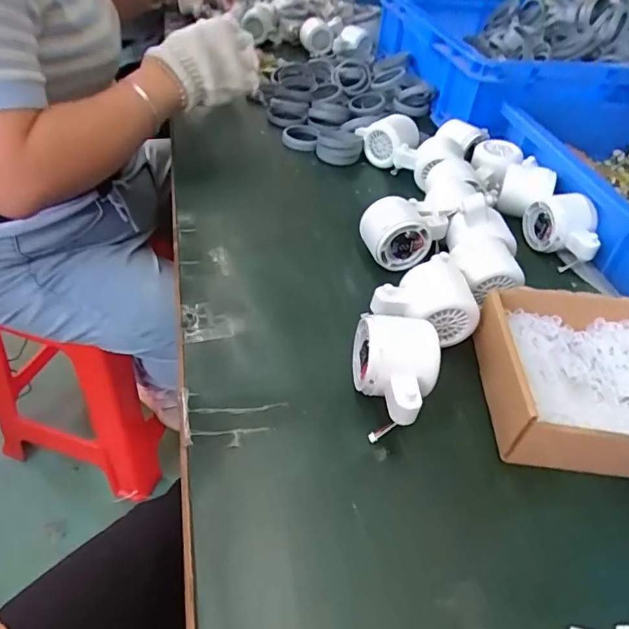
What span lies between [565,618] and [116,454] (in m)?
0.937

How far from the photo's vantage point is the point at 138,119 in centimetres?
56.6

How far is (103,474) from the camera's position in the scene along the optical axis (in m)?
1.039

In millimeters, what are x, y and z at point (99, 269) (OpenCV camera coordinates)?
(-295, -61, 676)

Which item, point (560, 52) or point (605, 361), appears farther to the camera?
point (560, 52)

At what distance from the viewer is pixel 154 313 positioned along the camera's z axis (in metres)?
0.647

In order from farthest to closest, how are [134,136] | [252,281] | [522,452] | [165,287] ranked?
[165,287] > [134,136] > [252,281] > [522,452]

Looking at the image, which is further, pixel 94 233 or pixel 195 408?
pixel 94 233

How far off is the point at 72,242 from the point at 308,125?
369mm

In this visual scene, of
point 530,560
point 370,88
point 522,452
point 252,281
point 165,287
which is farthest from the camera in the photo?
point 370,88

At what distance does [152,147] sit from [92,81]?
1.145 ft

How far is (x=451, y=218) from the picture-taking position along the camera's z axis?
0.499 meters

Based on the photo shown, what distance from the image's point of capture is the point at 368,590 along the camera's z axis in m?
0.279

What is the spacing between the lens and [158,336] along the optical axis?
66.9 cm

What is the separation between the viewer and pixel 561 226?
51.8 cm

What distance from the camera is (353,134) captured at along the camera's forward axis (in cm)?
66.5

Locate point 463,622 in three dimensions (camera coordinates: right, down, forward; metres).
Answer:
(0.081, 0.168, 0.271)

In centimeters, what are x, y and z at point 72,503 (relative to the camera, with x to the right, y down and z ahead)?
(-50.9, 39.7, 103.2)

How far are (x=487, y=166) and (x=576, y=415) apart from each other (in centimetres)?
36.8

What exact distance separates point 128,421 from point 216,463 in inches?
30.73

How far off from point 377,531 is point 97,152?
21.34 inches

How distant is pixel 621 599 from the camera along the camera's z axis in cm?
28.8

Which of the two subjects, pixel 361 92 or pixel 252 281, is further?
pixel 361 92
